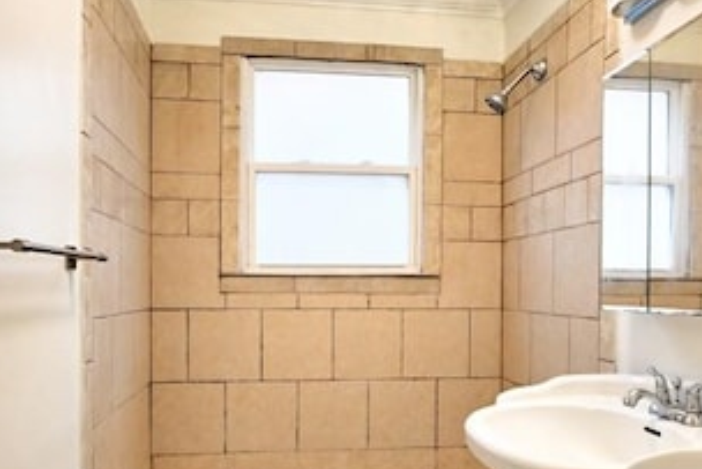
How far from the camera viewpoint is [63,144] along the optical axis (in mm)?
1476

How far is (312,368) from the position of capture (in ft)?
8.14

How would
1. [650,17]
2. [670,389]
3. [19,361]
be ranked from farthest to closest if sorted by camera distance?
1. [650,17]
2. [670,389]
3. [19,361]

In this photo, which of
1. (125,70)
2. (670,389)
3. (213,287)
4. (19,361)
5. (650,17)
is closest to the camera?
(19,361)

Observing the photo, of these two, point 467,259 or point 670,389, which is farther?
point 467,259

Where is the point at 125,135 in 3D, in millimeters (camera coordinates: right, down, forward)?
(-765, -324, 2066)

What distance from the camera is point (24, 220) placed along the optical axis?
1236 millimetres

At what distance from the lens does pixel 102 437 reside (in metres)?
1.69

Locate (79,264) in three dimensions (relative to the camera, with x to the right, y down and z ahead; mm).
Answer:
(-706, 85, 1547)

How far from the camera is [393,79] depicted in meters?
2.70

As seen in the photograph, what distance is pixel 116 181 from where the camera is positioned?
6.35ft

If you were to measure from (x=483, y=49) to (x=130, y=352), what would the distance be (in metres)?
1.91

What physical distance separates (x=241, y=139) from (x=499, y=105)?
1077 millimetres

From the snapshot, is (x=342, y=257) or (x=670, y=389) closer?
(x=670, y=389)

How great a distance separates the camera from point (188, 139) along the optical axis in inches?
97.8

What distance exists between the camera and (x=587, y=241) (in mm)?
1916

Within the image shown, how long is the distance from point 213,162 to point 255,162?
17 cm

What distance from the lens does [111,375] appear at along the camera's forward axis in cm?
182

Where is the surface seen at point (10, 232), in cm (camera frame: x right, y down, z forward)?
(-67, 0, 117)

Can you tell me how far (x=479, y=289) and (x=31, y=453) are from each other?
1.86 metres

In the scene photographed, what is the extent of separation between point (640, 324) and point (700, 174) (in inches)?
17.5

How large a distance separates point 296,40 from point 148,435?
172 centimetres
